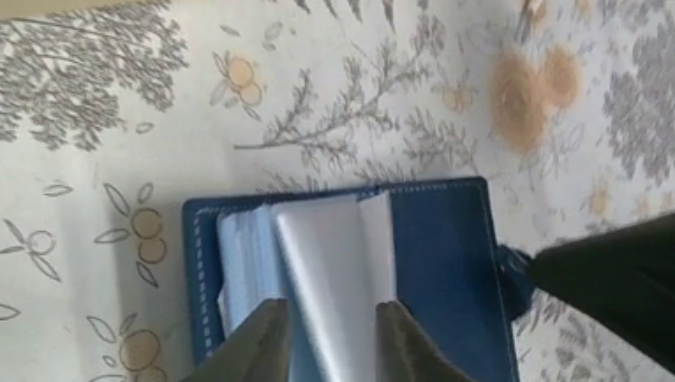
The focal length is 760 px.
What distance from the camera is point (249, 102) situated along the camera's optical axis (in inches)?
9.92

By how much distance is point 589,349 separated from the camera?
1.207 feet

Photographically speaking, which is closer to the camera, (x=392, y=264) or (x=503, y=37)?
(x=392, y=264)

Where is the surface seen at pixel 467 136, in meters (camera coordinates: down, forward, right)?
(-0.023, 0.324, 0.056)

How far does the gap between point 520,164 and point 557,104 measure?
0.047m

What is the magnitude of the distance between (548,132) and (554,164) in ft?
0.051

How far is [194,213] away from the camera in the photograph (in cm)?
20.9

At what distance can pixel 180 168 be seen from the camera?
0.760 ft

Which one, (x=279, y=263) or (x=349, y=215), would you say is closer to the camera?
(x=279, y=263)

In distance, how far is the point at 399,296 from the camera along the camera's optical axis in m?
0.262

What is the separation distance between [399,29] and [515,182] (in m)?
0.092

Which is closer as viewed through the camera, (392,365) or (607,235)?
(392,365)

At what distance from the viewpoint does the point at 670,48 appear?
46.4 centimetres

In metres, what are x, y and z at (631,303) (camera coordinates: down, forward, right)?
(0.040, 0.262, 0.103)

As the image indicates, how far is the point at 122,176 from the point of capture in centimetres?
21.9

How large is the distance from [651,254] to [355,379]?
0.112 metres

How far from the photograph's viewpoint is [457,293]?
28.4cm

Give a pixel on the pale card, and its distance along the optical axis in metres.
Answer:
(342,271), 0.223 metres
